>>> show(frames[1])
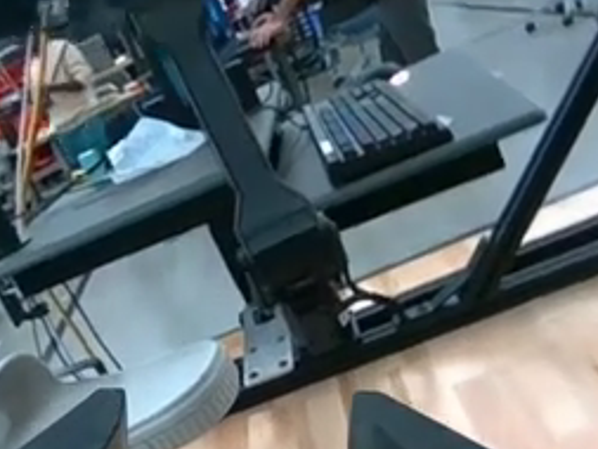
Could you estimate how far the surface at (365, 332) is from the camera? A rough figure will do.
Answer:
Approx. 0.73m
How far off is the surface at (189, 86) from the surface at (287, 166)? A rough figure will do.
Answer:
Approx. 0.46m
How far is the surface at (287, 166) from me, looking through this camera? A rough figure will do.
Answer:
Approx. 1.13m
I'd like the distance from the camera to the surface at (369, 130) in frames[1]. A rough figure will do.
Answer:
Approx. 1.10m
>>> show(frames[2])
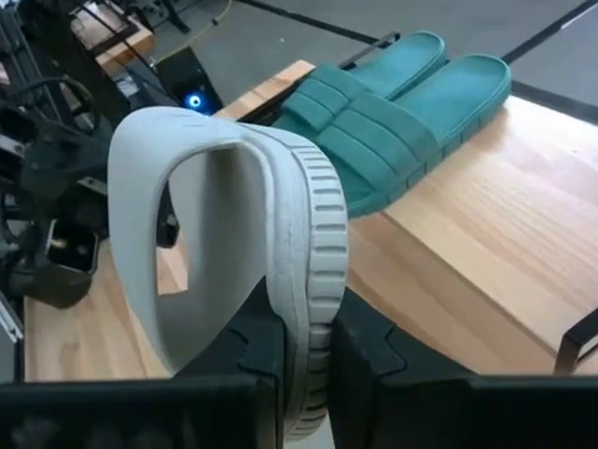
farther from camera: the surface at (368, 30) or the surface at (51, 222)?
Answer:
The surface at (368, 30)
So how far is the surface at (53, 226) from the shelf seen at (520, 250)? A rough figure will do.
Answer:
Approx. 0.38m
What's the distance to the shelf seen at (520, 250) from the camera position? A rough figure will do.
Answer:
Approx. 0.33m
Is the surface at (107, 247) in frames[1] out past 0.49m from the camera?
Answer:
Yep
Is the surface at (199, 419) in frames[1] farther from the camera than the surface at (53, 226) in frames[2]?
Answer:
Yep
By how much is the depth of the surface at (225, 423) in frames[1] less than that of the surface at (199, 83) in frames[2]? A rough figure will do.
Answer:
1.56m
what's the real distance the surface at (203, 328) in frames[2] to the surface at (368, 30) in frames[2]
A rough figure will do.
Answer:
Approx. 3.04m
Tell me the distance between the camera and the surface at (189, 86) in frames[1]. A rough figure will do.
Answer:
Approx. 0.68m
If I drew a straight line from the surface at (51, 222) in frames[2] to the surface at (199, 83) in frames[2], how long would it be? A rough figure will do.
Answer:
Approx. 2.12m
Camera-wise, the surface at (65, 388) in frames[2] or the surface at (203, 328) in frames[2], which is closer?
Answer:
The surface at (65, 388) in frames[2]
